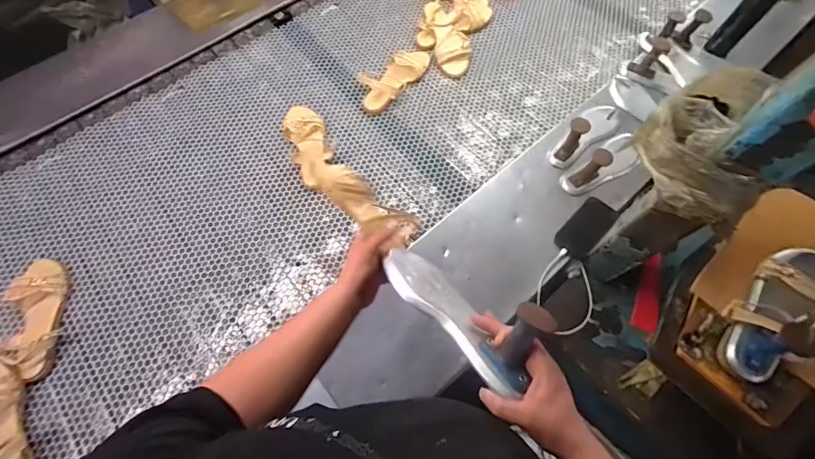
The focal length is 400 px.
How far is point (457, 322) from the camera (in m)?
0.49
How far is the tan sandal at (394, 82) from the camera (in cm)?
111.5
